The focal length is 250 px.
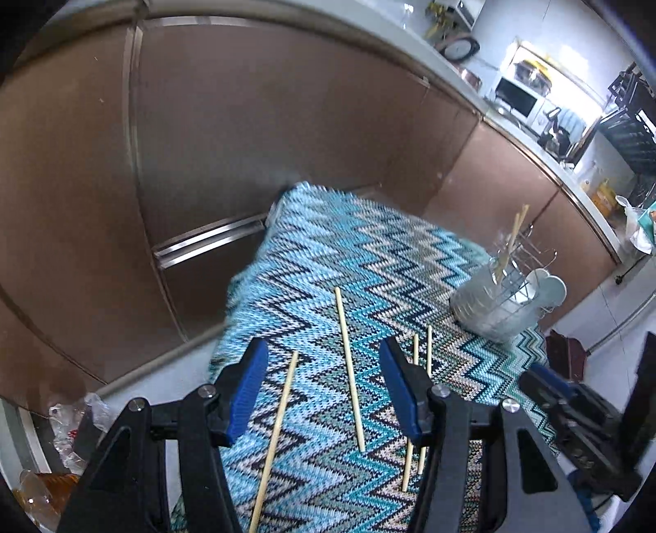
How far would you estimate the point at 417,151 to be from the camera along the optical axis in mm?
641

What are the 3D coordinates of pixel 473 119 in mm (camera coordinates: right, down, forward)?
(595, -626, 730)

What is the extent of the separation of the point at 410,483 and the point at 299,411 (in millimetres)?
145

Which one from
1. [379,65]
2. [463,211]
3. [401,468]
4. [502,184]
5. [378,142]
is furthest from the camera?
[463,211]

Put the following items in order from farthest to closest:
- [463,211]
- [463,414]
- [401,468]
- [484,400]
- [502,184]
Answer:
[463,211] > [502,184] > [484,400] > [401,468] > [463,414]

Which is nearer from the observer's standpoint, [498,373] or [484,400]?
[484,400]

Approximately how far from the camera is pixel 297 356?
0.242 meters

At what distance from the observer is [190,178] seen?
0.270m

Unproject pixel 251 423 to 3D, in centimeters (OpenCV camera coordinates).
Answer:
(-6.5, 13.1, 19.0)

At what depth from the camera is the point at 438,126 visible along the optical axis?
1.977 feet

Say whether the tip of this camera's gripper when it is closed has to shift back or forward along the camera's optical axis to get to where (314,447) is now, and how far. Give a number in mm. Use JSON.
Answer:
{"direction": "forward", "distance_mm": 61}

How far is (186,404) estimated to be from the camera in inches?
2.69

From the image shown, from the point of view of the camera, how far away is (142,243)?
275 millimetres

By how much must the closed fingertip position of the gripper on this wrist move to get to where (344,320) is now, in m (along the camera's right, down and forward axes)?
(0.022, 0.016, 0.156)

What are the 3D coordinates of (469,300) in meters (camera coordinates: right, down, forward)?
(0.207, 0.034, 0.318)

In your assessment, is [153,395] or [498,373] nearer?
[498,373]

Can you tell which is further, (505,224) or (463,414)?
(505,224)

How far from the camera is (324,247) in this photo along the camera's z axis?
0.351 m

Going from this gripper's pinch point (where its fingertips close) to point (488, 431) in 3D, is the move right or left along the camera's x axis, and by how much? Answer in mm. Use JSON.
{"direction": "right", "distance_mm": 59}

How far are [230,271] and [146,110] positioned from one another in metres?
0.350

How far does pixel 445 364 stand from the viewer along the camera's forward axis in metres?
0.287

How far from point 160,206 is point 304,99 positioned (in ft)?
0.791

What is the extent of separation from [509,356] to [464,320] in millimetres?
129

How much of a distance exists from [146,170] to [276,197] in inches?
9.43

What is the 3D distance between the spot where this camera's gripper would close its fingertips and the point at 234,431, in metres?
0.071

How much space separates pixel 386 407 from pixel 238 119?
37.2 centimetres

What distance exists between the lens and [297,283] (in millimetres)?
299
